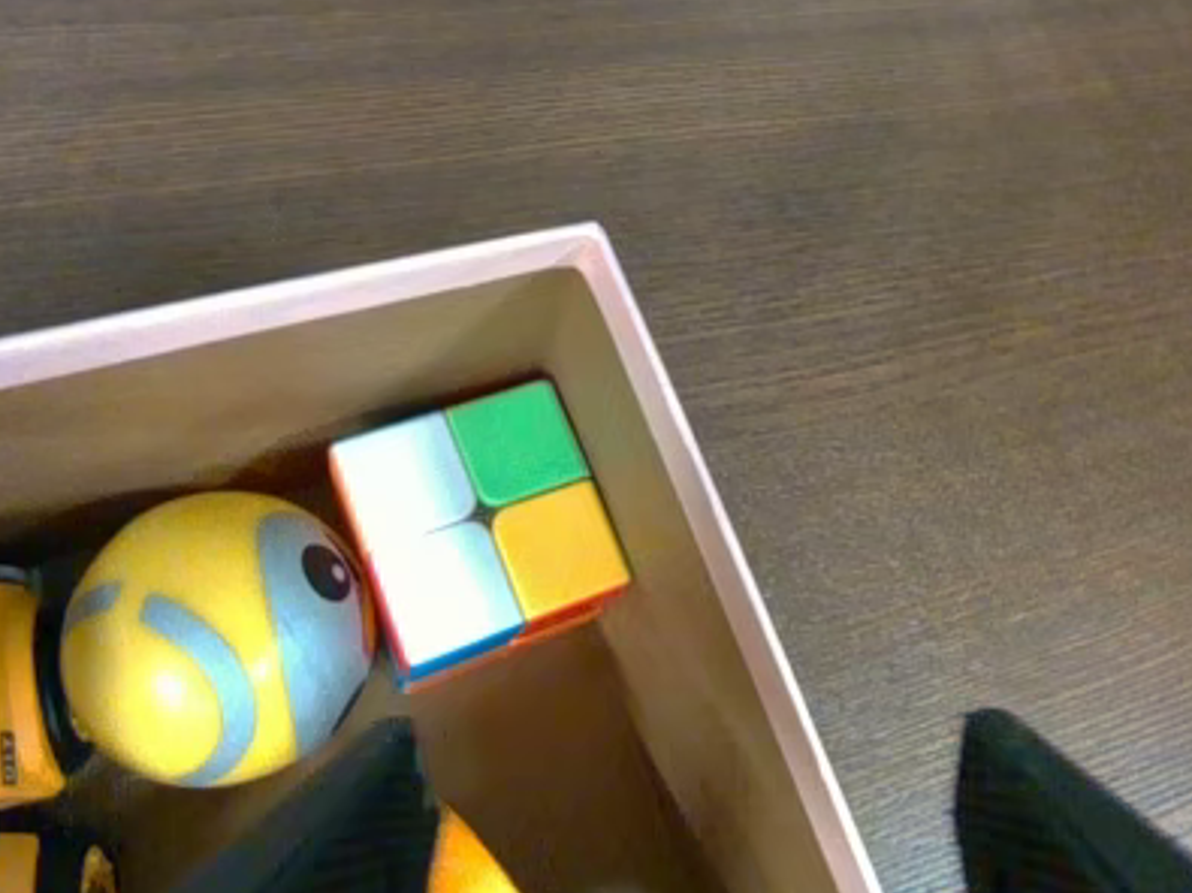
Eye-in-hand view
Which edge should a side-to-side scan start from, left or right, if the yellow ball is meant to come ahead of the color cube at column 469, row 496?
left
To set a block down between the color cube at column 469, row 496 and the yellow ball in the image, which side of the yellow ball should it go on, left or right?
right
